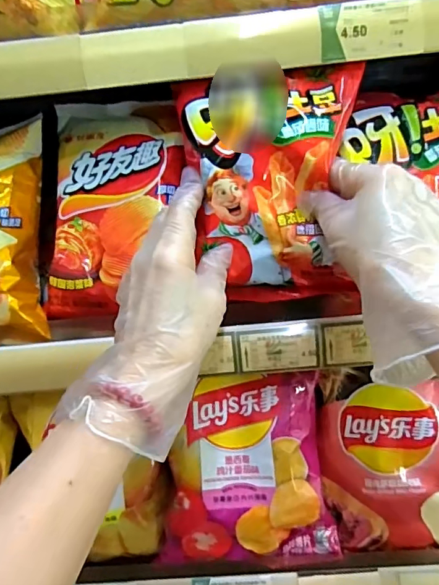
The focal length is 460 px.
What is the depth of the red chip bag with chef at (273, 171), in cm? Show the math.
Edges: (288, 73), (286, 299)
Actual size ≈ 16.5 cm
Size in pixels = sqrt((288 - 286)^2 + (299 - 73)^2) = 226 px
Depth = focal length * actual size / size in pixels = 460 * 16.5 / 226 = 33.6 cm
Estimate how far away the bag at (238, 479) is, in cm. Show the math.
Edges: (249, 374), (249, 559)
Actual size ≈ 16.3 cm
Size in pixels = 559 - 374 = 185 px
Depth = focal length * actual size / size in pixels = 460 * 16.3 / 185 = 40.5 cm
